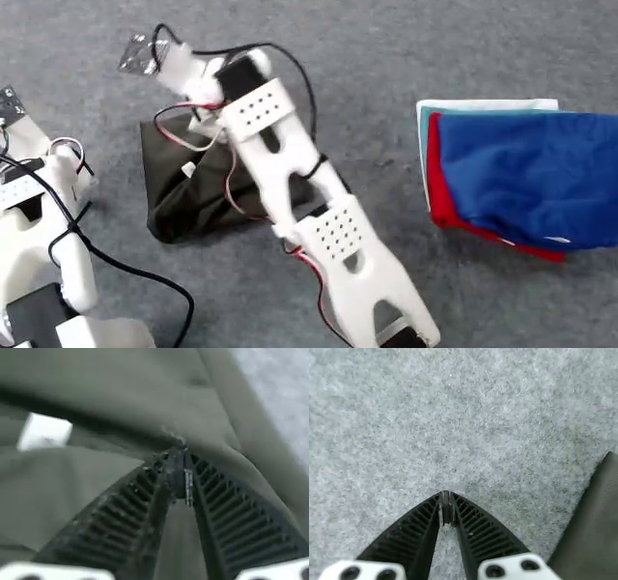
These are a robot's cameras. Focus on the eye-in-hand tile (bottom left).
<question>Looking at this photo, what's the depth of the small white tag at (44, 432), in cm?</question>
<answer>About 15.3 cm.</answer>
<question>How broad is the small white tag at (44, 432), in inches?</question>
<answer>Just about 0.5 in.</answer>
